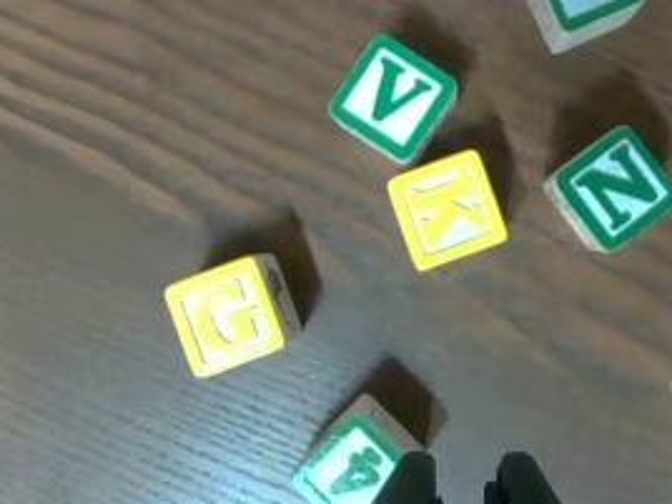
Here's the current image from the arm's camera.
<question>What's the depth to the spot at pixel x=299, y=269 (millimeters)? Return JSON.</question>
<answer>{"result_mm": 286}</answer>
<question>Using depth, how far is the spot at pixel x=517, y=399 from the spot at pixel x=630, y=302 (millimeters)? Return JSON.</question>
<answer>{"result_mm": 51}</answer>
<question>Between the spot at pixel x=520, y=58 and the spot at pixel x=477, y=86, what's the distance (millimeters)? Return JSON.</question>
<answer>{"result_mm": 18}</answer>
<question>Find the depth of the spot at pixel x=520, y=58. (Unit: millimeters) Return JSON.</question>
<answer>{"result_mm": 274}</answer>
